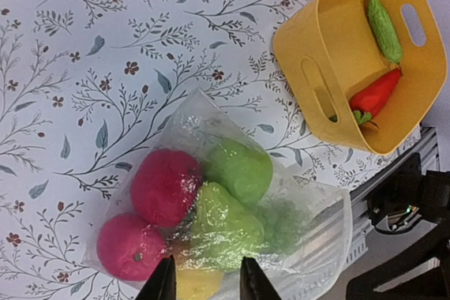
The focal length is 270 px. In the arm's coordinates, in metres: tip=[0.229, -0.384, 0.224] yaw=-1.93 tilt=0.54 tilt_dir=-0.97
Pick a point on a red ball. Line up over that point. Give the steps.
Red ball: at (166, 182)
Going straight down, the gripper lands at: (155, 188)
Offset right in the picture ≈ 0.010 m
Offset up in the picture ≈ 0.005 m
Picture right, in the arm's axes = (cos(yaw), sin(yaw)) = (cos(-1.93), sin(-1.93)) = (-0.352, -0.936)
Picture up, in the arm's axes = (-sin(yaw), cos(yaw)) = (0.936, -0.352)
Move = offset right · picture right + offset up · picture up = 0.010 · (-0.352, -0.936) + 0.005 · (0.936, -0.352) = (0.001, -0.011) m
Goal = tip + move = (0.229, -0.384) + (0.001, -0.011) = (0.230, -0.395) m
Distance to move = √(0.001² + (-0.011)²) = 0.011 m
Lined up before moving (within 0.02 m)? 0.011 < 0.02, so yes
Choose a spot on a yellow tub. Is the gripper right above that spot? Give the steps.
Yellow tub: at (319, 57)
Going straight down, the gripper lands at: (155, 188)
Offset right in the picture ≈ 0.158 m
Offset up in the picture ≈ 0.126 m
Picture right, in the arm's axes = (cos(yaw), sin(yaw)) = (cos(-1.93), sin(-1.93)) = (-0.352, -0.936)
Picture up, in the arm's axes = (-sin(yaw), cos(yaw)) = (0.936, -0.352)
Move = offset right · picture right + offset up · picture up = 0.158 · (-0.352, -0.936) + 0.126 · (0.936, -0.352) = (0.062, -0.192) m
Goal = tip + move = (0.229, -0.384) + (0.062, -0.192) = (0.291, -0.576) m
Distance to move = √(0.062² + (-0.192)²) = 0.202 m
Lined up (within 0.02 m)? 0.202 ≥ 0.02, so no
